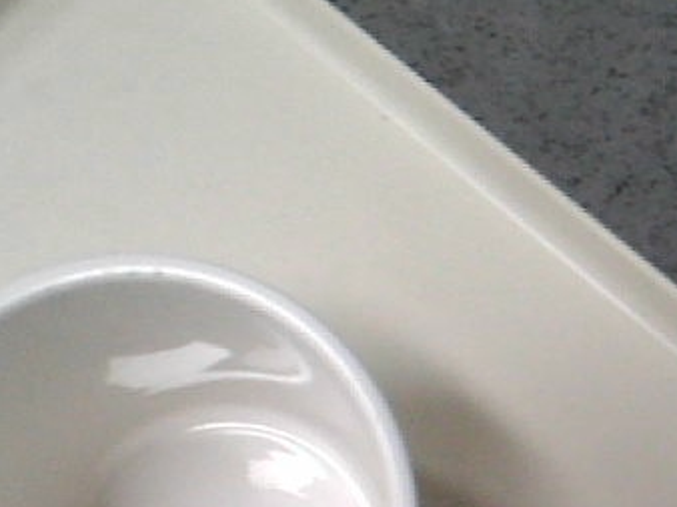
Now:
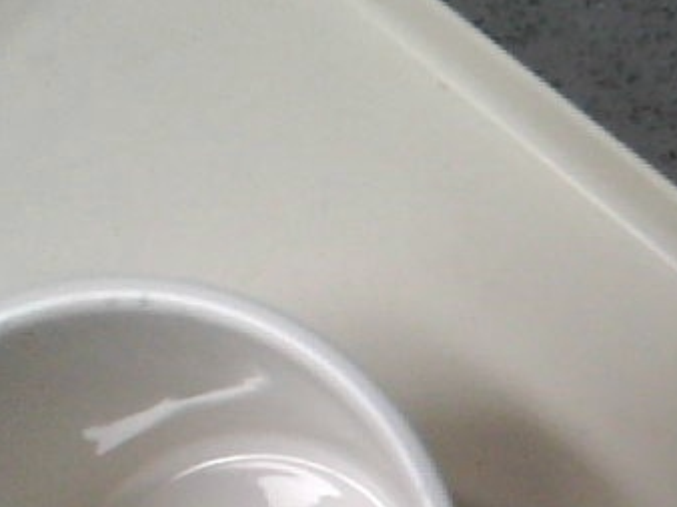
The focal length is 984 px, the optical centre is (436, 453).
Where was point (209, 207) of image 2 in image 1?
[185, 217]
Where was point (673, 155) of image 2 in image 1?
[577, 181]
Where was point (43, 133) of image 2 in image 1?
[37, 151]
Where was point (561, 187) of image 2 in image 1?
[486, 205]
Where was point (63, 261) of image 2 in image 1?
[56, 261]
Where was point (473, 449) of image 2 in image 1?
[414, 423]
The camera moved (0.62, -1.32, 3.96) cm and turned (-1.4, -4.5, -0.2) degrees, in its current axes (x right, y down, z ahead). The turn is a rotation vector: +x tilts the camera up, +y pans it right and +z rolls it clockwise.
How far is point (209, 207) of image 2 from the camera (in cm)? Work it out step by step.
Same point in image 1: (185, 217)
Lens distortion: small
With the camera's turn undone = (185, 217) rotated by (1.4, 4.5, 0.2) degrees = (265, 195)
Parallax in x = 265 - 209 = 56 px
Pixels from centre = 265 - 436 = -171 px
Depth = (focal length * move right - pixels from centre * move ahead) / parallax = (984 * 0.62 - (-171) * 3.96) / 56 = (610.08 - (-677.16)) / 56 = 1287.24 / 56 = 23.0 cm
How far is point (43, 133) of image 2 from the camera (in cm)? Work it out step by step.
Same point in image 1: (37, 151)
Lens distortion: small
With the camera's turn undone = (37, 151) rotated by (1.4, 4.5, 0.2) degrees = (123, 132)
Parallax in x = 123 - 43 = 80 px
Pixels from centre = 123 - 436 = -313 px
Depth = (focal length * move right - pixels from centre * move ahead) / parallax = (984 * 0.62 - (-313) * 3.96) / 80 = (610.08 - (-1239.48)) / 80 = 1849.56 / 80 = 23.1 cm
